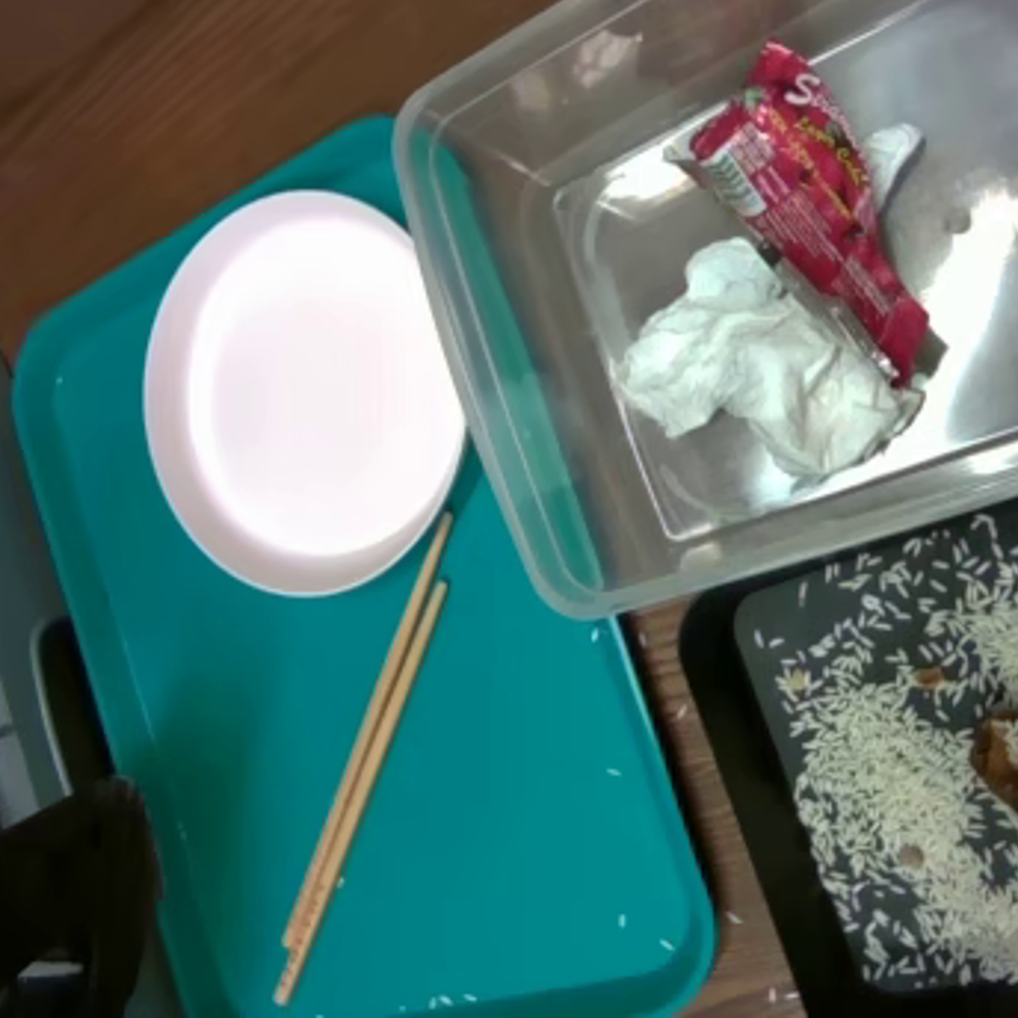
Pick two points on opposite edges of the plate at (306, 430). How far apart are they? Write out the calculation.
Physical size ≈ 18.9 cm
Opposite edges: (240, 210), (350, 588)
Size in pixels = √((350 - 240)² + (588 - 210)²) = 394 px
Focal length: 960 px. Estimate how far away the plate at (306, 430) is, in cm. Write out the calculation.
Distance = focal length × physical size / size in pixels = 960 × 18.9 / 394 = 46.1 cm
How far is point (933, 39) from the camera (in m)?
0.35
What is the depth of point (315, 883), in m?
0.47
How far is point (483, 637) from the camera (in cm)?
43.2
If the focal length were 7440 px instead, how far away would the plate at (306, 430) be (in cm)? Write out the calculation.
Distance = focal length × physical size / size in pixels = 7440 × 18.9 / 394 = 356.9 cm
